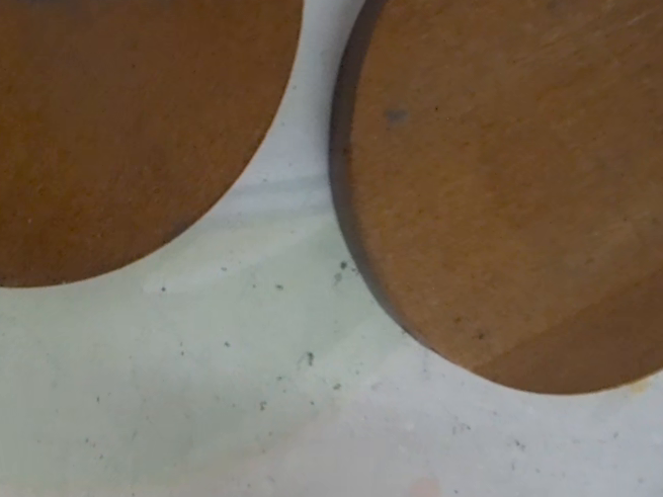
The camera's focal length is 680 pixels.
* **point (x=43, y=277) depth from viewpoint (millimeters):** 125
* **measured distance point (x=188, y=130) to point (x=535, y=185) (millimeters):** 78
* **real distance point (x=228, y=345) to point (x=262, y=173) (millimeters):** 37
